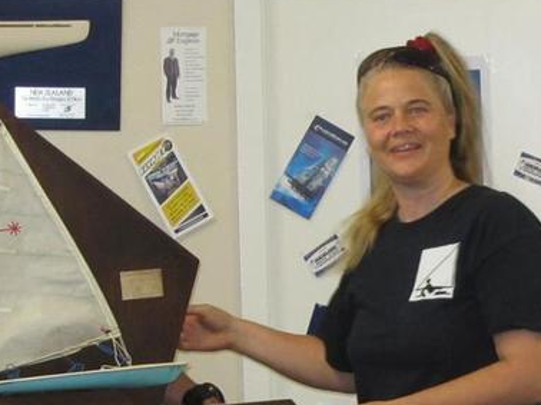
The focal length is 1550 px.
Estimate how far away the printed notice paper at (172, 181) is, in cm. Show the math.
Endpoints: (146, 142), (195, 231)
True size ≈ 23.5 cm
Size in the image = sqrt((195 - 146)^2 + (231 - 142)^2) = 102 px
Depth = focal length * true size / size in the image = 1550 * 23.5 / 102 = 357.1 cm
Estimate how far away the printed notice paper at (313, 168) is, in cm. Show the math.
Endpoints: (336, 124), (287, 210)
True size ≈ 23.5 cm
Size in the image = sqrt((336 - 287)^2 + (210 - 124)^2) = 99 px
Depth = focal length * true size / size in the image = 1550 * 23.5 / 99 = 367.9 cm
